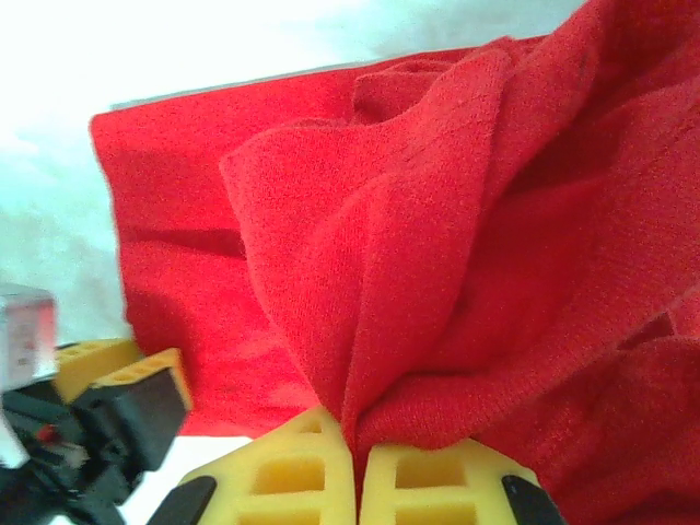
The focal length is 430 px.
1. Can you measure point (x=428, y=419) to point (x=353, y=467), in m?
0.016 meters
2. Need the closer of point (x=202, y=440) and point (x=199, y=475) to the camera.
Point (x=199, y=475)
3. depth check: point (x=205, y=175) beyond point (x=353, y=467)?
Yes
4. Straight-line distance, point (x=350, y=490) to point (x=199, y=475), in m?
0.023 meters
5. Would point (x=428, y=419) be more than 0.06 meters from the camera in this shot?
Yes
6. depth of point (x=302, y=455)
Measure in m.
0.071 meters
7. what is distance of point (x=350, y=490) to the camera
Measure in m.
0.063 meters
